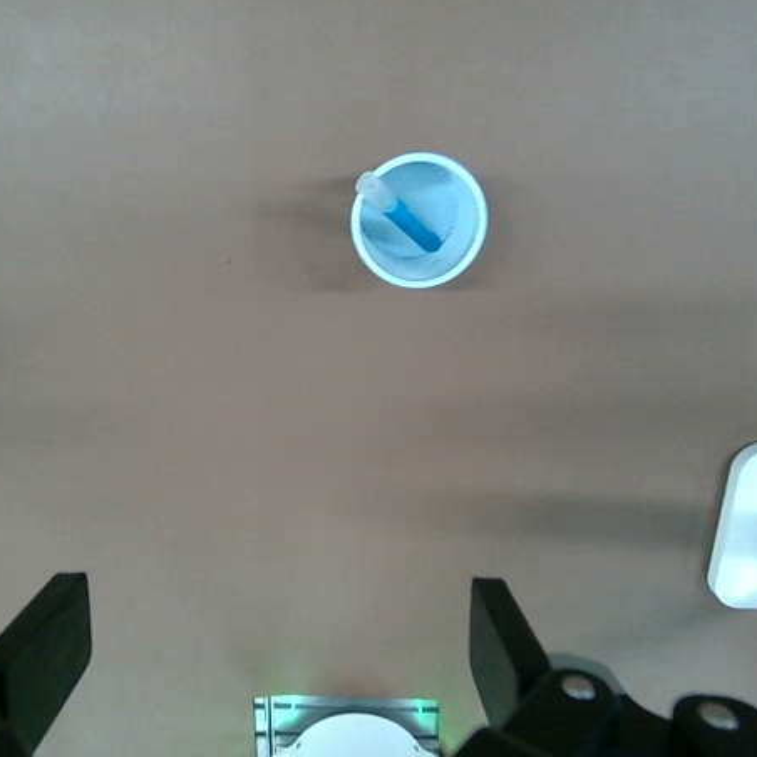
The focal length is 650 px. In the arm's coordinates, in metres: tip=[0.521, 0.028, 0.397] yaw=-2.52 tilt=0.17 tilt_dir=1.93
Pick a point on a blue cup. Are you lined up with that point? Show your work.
Blue cup: at (459, 228)
Where the gripper would land: (331, 297)
Error right in the image ≈ 0.102 m
Error up in the image ≈ 0.058 m
Image right, in the arm's axes = (cos(yaw), sin(yaw)) = (cos(-2.52), sin(-2.52)) = (-0.813, -0.582)
Image up, in the arm's axes = (-sin(yaw), cos(yaw)) = (0.582, -0.813)
Move = error right * image right + error up * image up = 0.102 * (-0.813, -0.582) + 0.058 * (0.582, -0.813) = (-0.049, -0.107) m
Target = tip + move = (0.521, 0.028) + (-0.049, -0.107) = (0.472, -0.079) m
Distance to move = sqrt((-0.049)^2 + (-0.107)^2) = 0.118 m
Lined up (within 0.02 m)? 0.118 >= 0.02, so no
